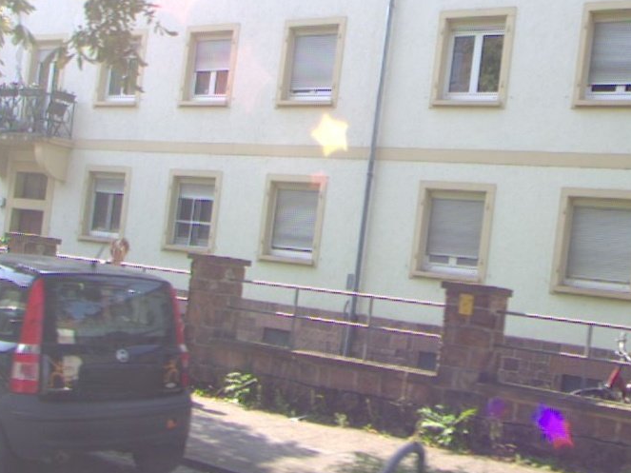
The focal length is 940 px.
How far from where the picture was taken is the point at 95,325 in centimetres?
736

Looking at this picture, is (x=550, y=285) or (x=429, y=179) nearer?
(x=550, y=285)

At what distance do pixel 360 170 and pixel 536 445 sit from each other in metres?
9.66

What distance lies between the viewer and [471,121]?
54.3 ft

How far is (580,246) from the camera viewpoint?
15215mm

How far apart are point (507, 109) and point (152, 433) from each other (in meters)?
11.0

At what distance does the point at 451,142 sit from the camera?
16.7 metres

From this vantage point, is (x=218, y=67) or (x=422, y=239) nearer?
(x=422, y=239)

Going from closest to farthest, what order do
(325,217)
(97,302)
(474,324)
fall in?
(97,302)
(474,324)
(325,217)

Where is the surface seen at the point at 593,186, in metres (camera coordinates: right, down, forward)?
(4.54, -0.79, 15.03)

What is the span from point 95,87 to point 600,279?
42.2 feet

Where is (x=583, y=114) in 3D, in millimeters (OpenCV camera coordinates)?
(4441, -1934, 15302)

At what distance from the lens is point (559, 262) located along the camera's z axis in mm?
15247

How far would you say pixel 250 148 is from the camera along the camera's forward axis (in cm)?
1954

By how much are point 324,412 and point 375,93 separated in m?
8.83

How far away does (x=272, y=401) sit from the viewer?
10.7 meters

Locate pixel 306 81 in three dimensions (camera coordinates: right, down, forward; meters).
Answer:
(-0.14, -2.96, 19.06)

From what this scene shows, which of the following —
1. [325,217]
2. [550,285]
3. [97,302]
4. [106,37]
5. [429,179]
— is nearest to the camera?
[97,302]

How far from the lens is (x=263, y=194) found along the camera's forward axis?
62.9ft

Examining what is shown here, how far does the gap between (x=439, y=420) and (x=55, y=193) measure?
1575 centimetres

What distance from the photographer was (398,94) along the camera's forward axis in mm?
17515

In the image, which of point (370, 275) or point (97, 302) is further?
point (370, 275)

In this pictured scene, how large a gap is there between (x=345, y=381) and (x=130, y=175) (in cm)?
1244
